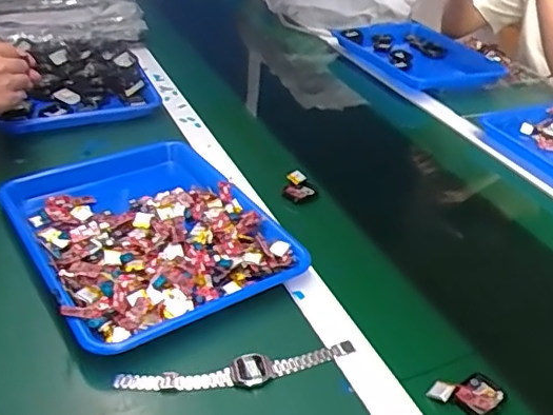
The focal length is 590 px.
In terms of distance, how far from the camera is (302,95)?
1411 mm

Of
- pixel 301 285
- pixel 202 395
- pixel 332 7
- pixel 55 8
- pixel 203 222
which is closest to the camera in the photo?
pixel 202 395

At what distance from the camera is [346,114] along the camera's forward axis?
1728mm

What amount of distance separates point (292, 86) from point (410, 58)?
1.210 ft

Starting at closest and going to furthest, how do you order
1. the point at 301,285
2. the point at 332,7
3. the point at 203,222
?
1. the point at 301,285
2. the point at 203,222
3. the point at 332,7

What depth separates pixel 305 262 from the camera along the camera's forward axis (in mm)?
623

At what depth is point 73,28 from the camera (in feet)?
3.59

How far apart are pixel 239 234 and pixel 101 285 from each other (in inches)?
6.13

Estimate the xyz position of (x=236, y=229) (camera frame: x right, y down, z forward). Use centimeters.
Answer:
(-4.4, 2.4, 65.7)

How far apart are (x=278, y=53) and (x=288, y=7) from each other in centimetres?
11.4

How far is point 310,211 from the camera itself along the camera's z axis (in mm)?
779

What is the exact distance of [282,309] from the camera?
0.60m

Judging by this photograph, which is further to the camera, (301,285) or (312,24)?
(312,24)

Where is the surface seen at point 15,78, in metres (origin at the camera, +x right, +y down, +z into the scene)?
(-0.319, -0.158, 0.742)

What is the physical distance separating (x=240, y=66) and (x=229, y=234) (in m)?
1.07

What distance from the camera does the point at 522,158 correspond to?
0.90 m

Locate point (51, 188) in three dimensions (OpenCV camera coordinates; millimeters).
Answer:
(-284, -25, 762)

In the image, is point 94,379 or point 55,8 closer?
point 94,379

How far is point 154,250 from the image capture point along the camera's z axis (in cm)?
64.3

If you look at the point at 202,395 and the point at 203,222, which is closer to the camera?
the point at 202,395

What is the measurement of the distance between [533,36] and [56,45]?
98.6 centimetres

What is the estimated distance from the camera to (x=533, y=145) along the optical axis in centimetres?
91.3

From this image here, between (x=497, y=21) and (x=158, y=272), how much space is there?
3.455ft
